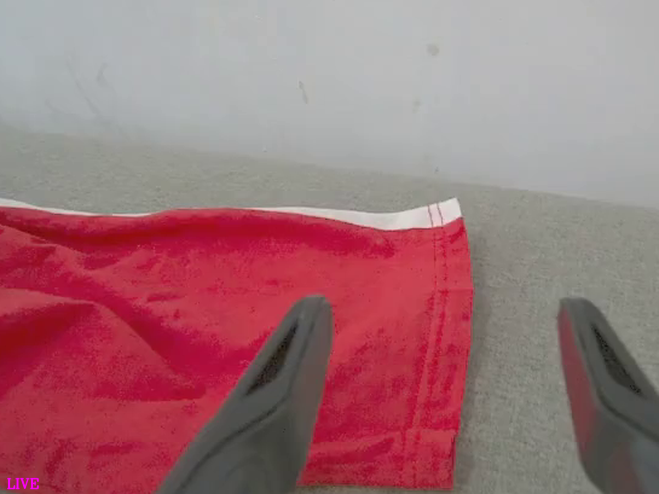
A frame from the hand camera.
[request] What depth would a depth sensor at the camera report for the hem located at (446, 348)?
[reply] 10.1 in from the camera.
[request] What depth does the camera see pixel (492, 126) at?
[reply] The depth is 18.9 in.
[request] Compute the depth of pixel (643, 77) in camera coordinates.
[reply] Around 15.9 in.
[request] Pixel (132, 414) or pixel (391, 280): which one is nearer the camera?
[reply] pixel (132, 414)
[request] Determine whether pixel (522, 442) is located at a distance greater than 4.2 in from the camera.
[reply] yes
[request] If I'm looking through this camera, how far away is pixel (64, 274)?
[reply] Depth: 12.6 in.
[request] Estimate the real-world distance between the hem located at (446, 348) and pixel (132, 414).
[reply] 5.0 in
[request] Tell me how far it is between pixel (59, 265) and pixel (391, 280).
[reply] Close to 6.5 in.
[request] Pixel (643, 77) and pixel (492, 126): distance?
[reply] Close to 4.8 in.
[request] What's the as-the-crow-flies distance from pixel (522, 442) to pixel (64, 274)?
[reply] I'd say 9.2 in.
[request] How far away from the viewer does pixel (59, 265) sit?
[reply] Roughly 12.9 in.
